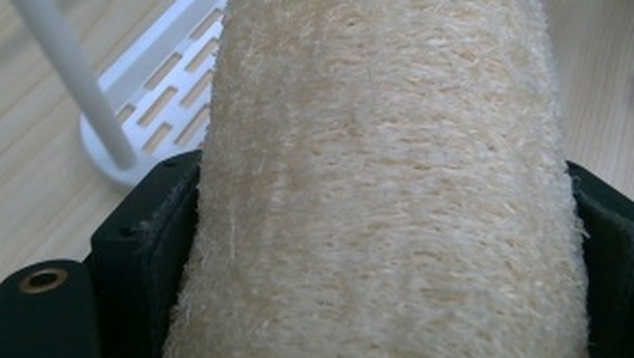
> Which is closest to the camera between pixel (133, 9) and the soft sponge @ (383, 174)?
the soft sponge @ (383, 174)
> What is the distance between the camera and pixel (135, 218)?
approximately 71 millimetres
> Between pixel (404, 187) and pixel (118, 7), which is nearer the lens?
pixel (404, 187)
